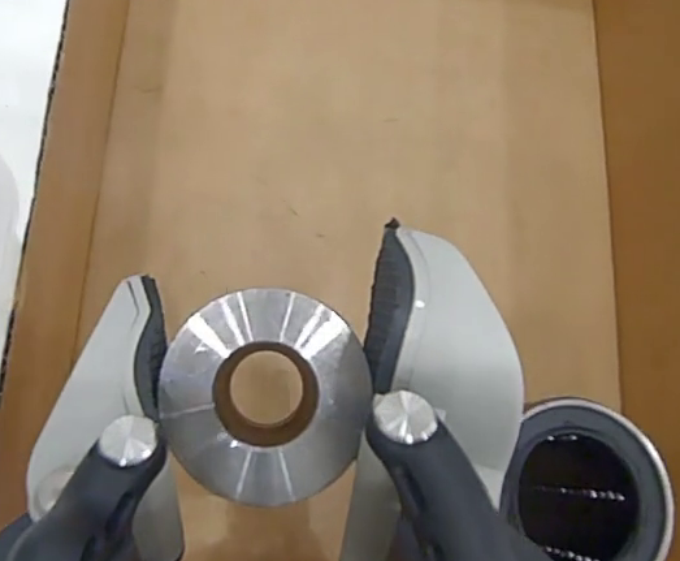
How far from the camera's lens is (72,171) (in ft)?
0.602

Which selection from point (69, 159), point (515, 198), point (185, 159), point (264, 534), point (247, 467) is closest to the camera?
point (247, 467)

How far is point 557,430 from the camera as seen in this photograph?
16.3 cm

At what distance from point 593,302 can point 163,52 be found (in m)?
0.196

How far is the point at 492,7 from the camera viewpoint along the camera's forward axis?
274 millimetres

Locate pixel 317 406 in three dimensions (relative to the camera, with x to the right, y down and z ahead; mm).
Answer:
(-5, 23, 113)

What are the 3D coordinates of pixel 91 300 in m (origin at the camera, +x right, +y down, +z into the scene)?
(-0.089, 0.007, 0.211)

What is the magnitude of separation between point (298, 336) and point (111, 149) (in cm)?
14.7

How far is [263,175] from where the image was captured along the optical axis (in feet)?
0.772

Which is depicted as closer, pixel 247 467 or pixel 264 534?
pixel 247 467

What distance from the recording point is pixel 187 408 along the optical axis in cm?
11.0

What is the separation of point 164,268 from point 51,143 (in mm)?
68

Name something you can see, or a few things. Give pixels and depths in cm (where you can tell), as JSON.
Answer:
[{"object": "shiny metal ring", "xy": [265, 392]}, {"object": "dark sleeve", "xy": [581, 508], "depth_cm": 17.1}]

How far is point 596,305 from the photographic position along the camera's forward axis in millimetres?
249

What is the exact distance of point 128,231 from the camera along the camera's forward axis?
0.721 ft

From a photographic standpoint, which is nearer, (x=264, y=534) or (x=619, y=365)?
(x=264, y=534)

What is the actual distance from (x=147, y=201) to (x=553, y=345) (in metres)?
0.162

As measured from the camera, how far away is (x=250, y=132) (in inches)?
9.39
